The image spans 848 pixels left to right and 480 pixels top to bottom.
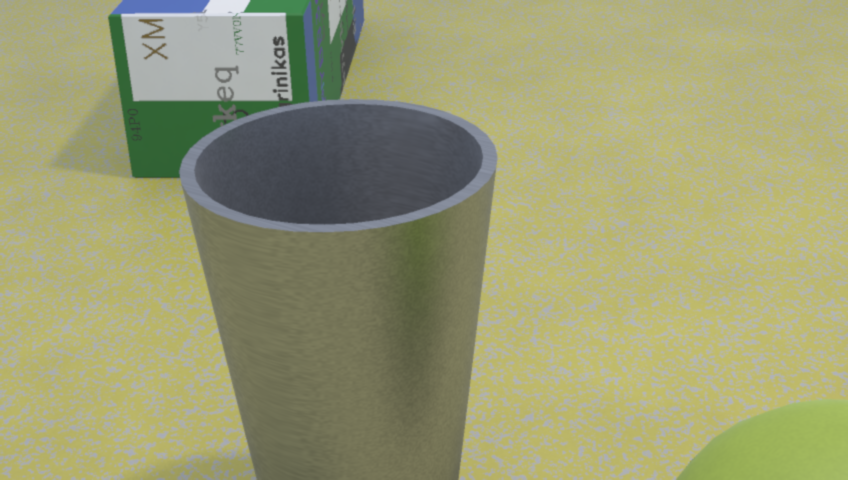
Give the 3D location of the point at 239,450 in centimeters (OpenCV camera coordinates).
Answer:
(-4.8, 5.5, 31.9)

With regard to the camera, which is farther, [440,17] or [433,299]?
[440,17]

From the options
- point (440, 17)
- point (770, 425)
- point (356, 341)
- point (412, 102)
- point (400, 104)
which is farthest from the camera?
point (440, 17)

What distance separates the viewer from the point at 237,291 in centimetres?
24.3

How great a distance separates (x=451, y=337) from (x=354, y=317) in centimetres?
2.6

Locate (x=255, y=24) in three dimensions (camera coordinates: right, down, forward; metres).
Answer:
(-0.060, -0.077, 0.436)

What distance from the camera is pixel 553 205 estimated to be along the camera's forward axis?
0.440 metres

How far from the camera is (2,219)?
1.446 feet

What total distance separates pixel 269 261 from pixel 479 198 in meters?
0.043

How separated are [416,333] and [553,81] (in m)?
0.321

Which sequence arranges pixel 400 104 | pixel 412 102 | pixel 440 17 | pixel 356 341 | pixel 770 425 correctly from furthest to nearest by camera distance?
pixel 440 17 > pixel 412 102 > pixel 400 104 > pixel 356 341 > pixel 770 425

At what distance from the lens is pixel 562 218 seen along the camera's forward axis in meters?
0.431

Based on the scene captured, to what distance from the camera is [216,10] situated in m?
0.439

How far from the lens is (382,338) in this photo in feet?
0.795

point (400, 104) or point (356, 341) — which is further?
point (400, 104)

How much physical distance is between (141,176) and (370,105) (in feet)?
0.688

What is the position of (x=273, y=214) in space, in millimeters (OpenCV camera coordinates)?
(-35, -6, 285)

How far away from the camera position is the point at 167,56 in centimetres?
44.4

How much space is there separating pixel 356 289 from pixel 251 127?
2.34 inches

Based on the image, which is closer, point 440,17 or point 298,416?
point 298,416

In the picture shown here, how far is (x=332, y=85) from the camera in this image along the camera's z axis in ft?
1.672

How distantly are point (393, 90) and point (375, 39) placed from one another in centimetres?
7.0

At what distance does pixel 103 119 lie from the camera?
0.522m
